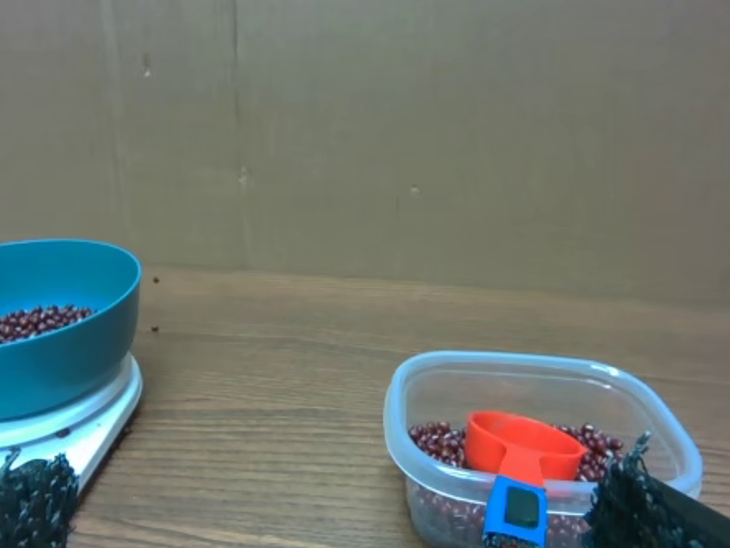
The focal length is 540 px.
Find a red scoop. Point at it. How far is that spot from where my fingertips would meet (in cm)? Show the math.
Where the fingertips would meet: at (338, 489), depth ~ 9.5 cm
Red scoop: at (517, 450), depth ~ 26.1 cm
Ahead = object depth - fingertip depth = 26.1 - 9.5 = 16.6 cm
Right of the fingertips ~ 8.7 cm
Down from the fingertips ~ 4.2 cm
Distance = sqrt(ahead**2 + right**2 + down**2) = sqrt(16.6**2 + 8.7**2 + 4.2**2) = 19.2 cm
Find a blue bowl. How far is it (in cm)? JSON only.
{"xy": [12, 379], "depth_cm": 29.8}
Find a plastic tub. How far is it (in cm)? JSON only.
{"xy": [571, 392], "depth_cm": 34.1}
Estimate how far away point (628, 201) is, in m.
0.561
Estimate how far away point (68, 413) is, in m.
0.336
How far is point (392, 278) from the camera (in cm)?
62.7
